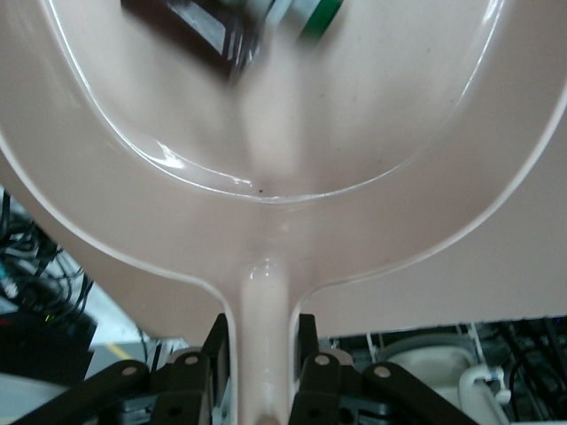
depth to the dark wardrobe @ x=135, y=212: Not in view
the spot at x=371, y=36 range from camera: 6.4 in
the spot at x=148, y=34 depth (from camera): 6.5 in
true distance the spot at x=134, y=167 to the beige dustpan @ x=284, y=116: 3.2 in
